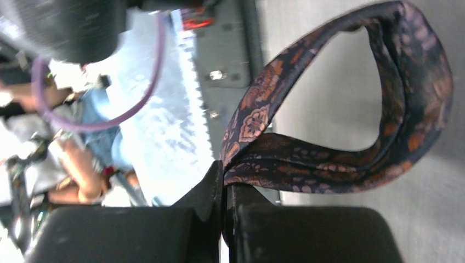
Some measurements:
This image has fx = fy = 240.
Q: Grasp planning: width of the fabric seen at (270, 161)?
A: 7.4cm
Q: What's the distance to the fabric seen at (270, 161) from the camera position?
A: 11.4cm
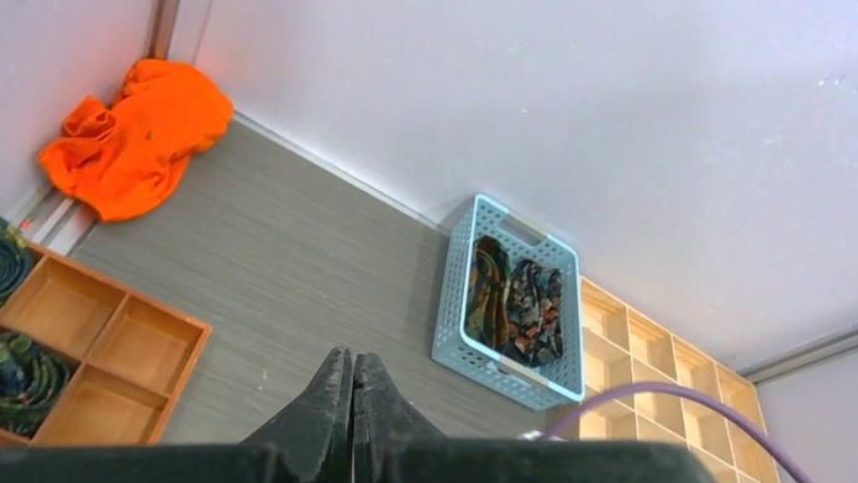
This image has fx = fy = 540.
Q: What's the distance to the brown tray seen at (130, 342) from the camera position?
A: 55.5cm
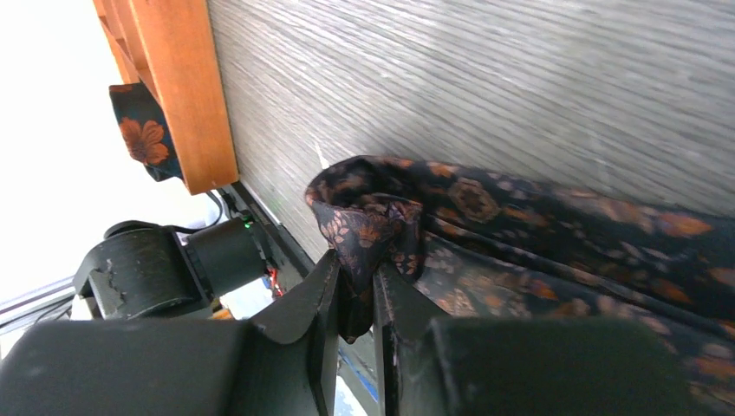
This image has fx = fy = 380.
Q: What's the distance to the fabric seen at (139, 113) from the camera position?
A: 30.3cm
